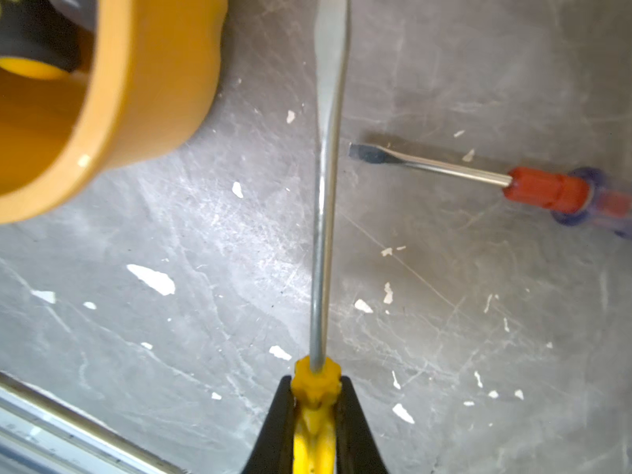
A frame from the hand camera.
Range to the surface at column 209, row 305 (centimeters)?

Roughly 14.0 cm.

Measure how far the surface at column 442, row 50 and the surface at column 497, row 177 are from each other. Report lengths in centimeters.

That's roughly 4.9 cm.

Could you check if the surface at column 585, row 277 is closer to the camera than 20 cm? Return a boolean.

true

